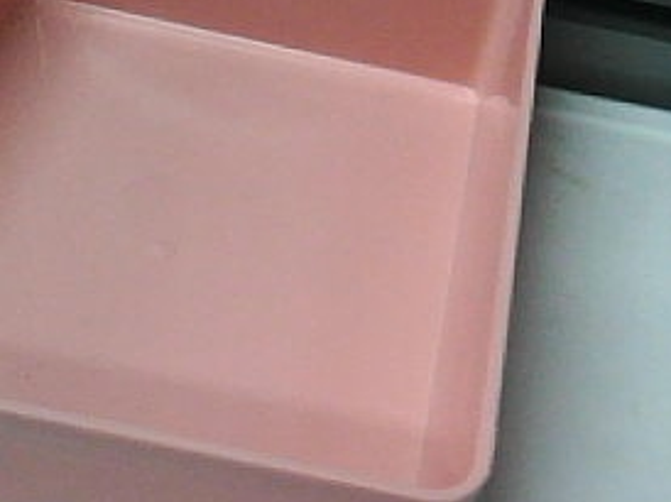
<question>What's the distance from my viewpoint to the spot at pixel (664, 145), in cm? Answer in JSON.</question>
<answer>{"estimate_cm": 56.2}</answer>
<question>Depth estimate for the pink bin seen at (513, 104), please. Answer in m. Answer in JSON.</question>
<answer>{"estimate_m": 0.414}</answer>
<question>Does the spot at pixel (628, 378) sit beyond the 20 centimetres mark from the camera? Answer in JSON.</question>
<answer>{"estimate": true}</answer>
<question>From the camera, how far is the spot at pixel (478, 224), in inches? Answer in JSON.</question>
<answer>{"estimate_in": 17.1}</answer>
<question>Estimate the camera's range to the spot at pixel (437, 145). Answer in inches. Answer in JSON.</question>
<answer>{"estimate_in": 21.1}</answer>
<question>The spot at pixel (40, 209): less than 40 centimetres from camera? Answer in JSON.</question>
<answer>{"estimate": false}</answer>
